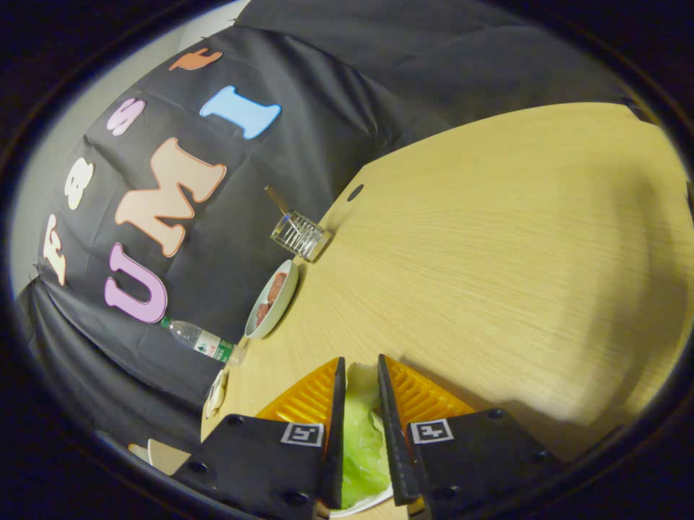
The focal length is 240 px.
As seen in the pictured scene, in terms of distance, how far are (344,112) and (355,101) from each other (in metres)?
0.07

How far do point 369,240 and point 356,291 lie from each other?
0.09m

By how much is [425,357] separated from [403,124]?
852 mm

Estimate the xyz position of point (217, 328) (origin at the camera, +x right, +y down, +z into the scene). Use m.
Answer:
(-0.483, 0.283, 0.746)

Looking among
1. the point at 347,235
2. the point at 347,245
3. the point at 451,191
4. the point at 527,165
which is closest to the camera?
the point at 527,165

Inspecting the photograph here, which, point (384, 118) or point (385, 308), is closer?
point (385, 308)

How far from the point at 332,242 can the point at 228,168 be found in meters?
0.52

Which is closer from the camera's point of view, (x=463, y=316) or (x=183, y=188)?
(x=463, y=316)

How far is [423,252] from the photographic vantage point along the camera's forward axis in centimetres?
18.7

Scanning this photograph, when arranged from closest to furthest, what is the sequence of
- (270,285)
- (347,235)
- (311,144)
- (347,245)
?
(347,245) → (347,235) → (270,285) → (311,144)

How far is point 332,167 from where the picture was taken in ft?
2.29

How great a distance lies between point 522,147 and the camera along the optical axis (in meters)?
0.15

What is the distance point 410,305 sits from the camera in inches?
6.41

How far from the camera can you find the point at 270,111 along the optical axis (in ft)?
2.03

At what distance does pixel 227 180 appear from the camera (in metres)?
0.66

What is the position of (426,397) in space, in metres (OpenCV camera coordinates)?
(0.035, 0.071, 0.085)

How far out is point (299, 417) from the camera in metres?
0.07

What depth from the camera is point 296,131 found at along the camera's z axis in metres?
0.65

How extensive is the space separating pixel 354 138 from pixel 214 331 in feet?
3.01

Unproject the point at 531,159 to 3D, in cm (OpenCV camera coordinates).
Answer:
(14.7, -9.8, 13.1)

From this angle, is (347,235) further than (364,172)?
No

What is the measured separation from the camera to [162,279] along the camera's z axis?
65.0 centimetres

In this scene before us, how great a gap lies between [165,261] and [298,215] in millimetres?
588
